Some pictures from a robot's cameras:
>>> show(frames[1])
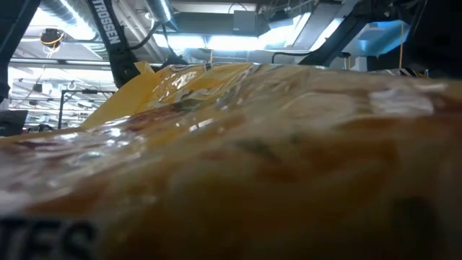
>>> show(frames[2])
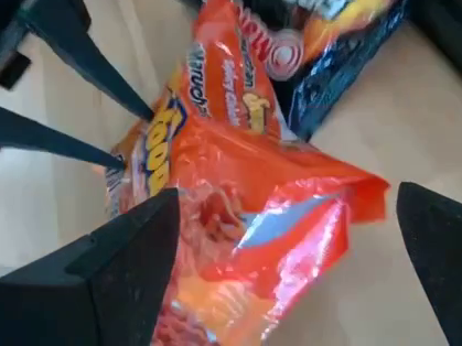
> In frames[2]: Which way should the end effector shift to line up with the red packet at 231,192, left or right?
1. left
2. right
1. left
